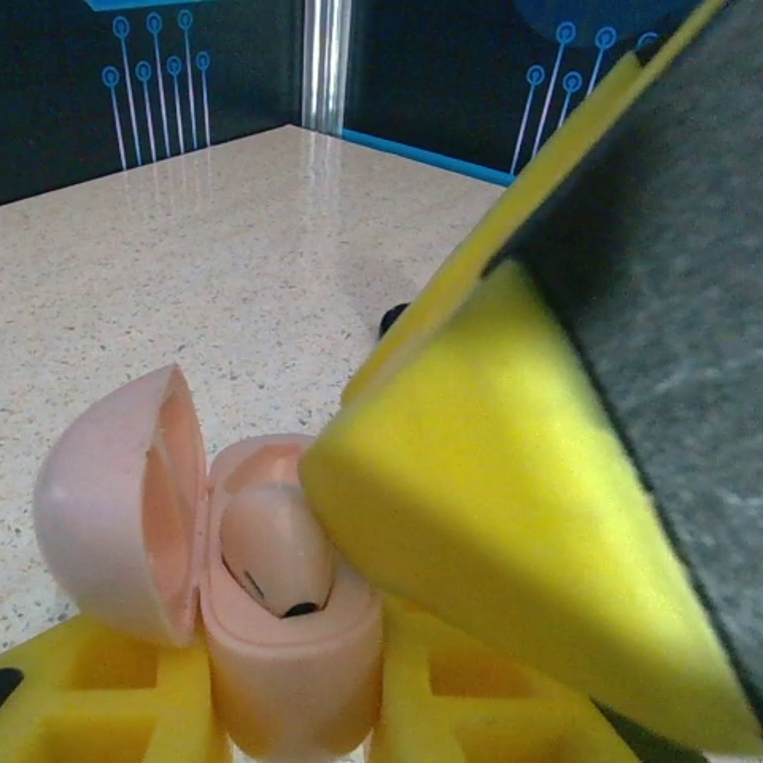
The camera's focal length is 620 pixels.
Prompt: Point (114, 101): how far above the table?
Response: 0.064 m

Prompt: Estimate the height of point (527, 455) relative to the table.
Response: 0.186 m

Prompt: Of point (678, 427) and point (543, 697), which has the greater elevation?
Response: point (678, 427)

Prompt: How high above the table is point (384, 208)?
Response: 0.000 m

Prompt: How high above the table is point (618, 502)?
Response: 0.186 m

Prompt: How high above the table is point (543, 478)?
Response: 0.185 m

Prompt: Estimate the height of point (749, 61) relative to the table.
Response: 0.208 m

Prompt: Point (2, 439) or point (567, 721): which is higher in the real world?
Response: point (567, 721)

